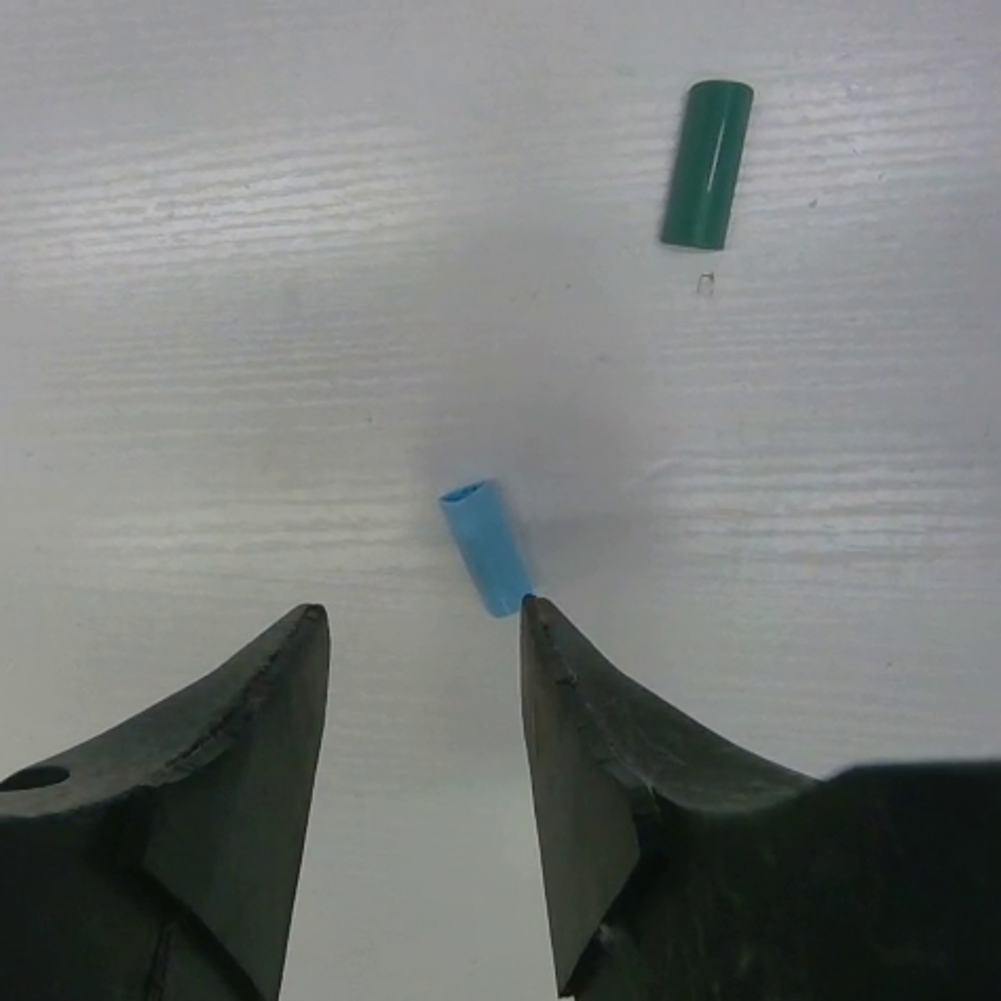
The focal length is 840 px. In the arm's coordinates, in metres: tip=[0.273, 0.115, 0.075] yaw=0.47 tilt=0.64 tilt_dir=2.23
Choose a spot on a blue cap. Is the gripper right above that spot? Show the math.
Blue cap: pixel (474, 507)
Where the gripper would land: (460, 544)
Gap right in the picture ≈ 0.004 m
Gap up in the picture ≈ 0.009 m
Picture right, in the arm's axes = (cos(yaw), sin(yaw)) = (cos(0.47), sin(0.47)) = (0.892, 0.453)
Picture up, in the arm's axes = (-sin(yaw), cos(yaw)) = (-0.453, 0.892)
Move = gap right · picture right + gap up · picture up = 0.004 · (0.892, 0.453) + 0.009 · (-0.453, 0.892) = (-0.001, 0.010) m
Goal = tip + move = (0.273, 0.115) + (-0.001, 0.010) = (0.272, 0.125) m
Length of the move = √((-0.001)² + 0.010²) = 0.010 m
Lined up (within 0.02 m)? 0.010 < 0.02, so yes
